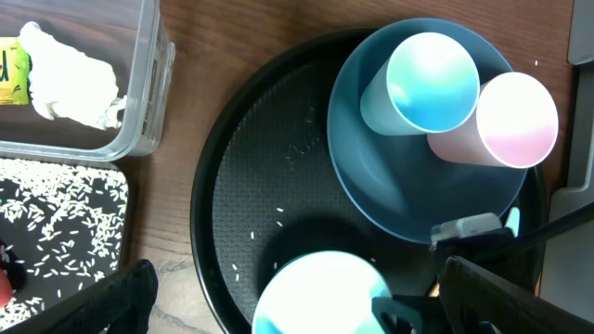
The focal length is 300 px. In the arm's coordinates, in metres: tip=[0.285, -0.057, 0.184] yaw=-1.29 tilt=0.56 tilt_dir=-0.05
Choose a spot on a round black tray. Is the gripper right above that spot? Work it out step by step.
Round black tray: pixel (201, 231)
Where the gripper would land: (257, 216)
Offset right in the image ≈ -0.048 m
Offset up in the image ≈ -0.011 m
Image right, in the arm's axes = (cos(yaw), sin(yaw)) = (cos(-1.29), sin(-1.29)) = (0.277, -0.961)
Image up, in the arm's axes = (-sin(yaw), cos(yaw)) = (0.961, 0.277)
Move = offset right * image right + offset up * image up = -0.048 * (0.277, -0.961) + (-0.011) * (0.961, 0.277) = (-0.024, 0.043) m
Target = tip + move = (0.285, -0.057) + (-0.024, 0.043) = (0.261, -0.014) m
Distance to move = sqrt((-0.024)^2 + 0.043^2) = 0.049 m
Lined up (within 0.02 m)? 0.049 >= 0.02, so no
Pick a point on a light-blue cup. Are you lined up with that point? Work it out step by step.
Light-blue cup: pixel (427, 83)
Where the gripper would land: (257, 216)
Offset right in the image ≈ 0.140 m
Offset up in the image ≈ 0.120 m
Image right, in the arm's axes = (cos(yaw), sin(yaw)) = (cos(-1.29), sin(-1.29)) = (0.277, -0.961)
Image up, in the arm's axes = (-sin(yaw), cos(yaw)) = (0.961, 0.277)
Move = offset right * image right + offset up * image up = 0.140 * (0.277, -0.961) + 0.120 * (0.961, 0.277) = (0.154, -0.101) m
Target = tip + move = (0.285, -0.057) + (0.154, -0.101) = (0.439, -0.158) m
Distance to move = sqrt(0.154^2 + (-0.101)^2) = 0.184 m
Lined up (within 0.02 m)? 0.184 >= 0.02, so no
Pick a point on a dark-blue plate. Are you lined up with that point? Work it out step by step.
Dark-blue plate: pixel (390, 176)
Where the gripper would land: (257, 216)
Offset right in the image ≈ 0.131 m
Offset up in the image ≈ 0.040 m
Image right, in the arm's axes = (cos(yaw), sin(yaw)) = (cos(-1.29), sin(-1.29)) = (0.277, -0.961)
Image up, in the arm's axes = (-sin(yaw), cos(yaw)) = (0.961, 0.277)
Move = offset right * image right + offset up * image up = 0.131 * (0.277, -0.961) + 0.040 * (0.961, 0.277) = (0.075, -0.115) m
Target = tip + move = (0.285, -0.057) + (0.075, -0.115) = (0.360, -0.172) m
Distance to move = sqrt(0.075^2 + (-0.115)^2) = 0.137 m
Lined up (within 0.02 m)? 0.137 >= 0.02, so no
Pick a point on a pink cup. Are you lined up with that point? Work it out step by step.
Pink cup: pixel (515, 121)
Where the gripper would land: (257, 216)
Offset right in the image ≈ 0.196 m
Offset up in the image ≈ 0.083 m
Image right, in the arm's axes = (cos(yaw), sin(yaw)) = (cos(-1.29), sin(-1.29)) = (0.277, -0.961)
Image up, in the arm's axes = (-sin(yaw), cos(yaw)) = (0.961, 0.277)
Move = offset right * image right + offset up * image up = 0.196 * (0.277, -0.961) + 0.083 * (0.961, 0.277) = (0.134, -0.165) m
Target = tip + move = (0.285, -0.057) + (0.134, -0.165) = (0.419, -0.222) m
Distance to move = sqrt(0.134^2 + (-0.165)^2) = 0.213 m
Lined up (within 0.02 m)? 0.213 >= 0.02, so no
